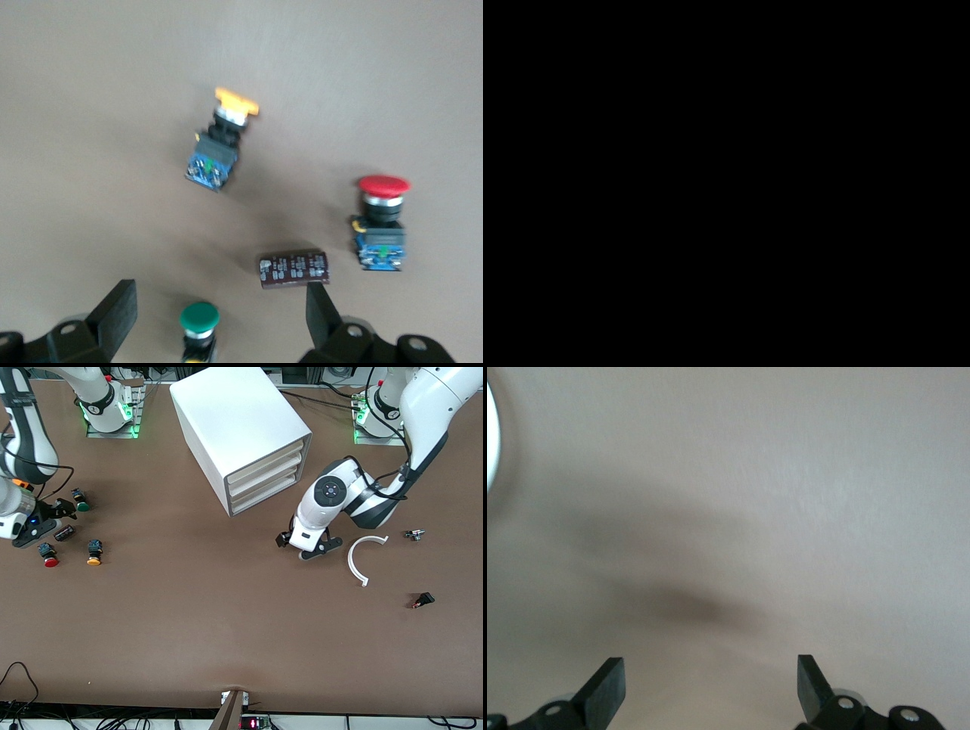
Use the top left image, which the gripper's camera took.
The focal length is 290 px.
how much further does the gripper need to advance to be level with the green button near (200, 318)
0.109m

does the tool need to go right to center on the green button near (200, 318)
nope

